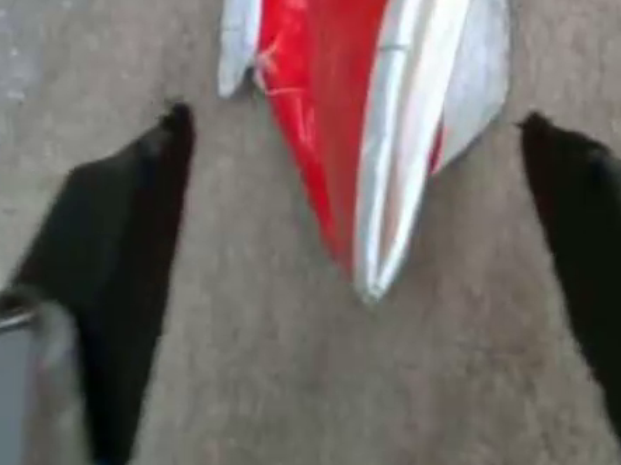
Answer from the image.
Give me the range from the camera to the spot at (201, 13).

20.2 centimetres.

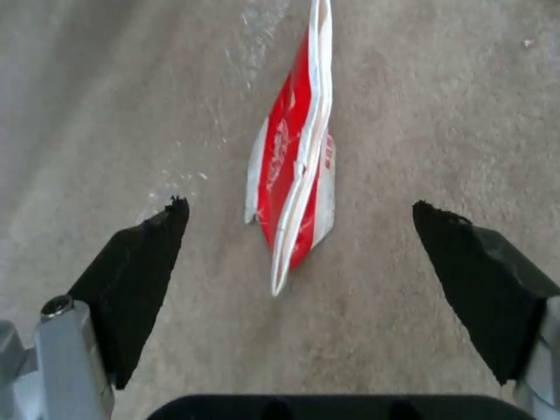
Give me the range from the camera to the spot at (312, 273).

23.9 centimetres.

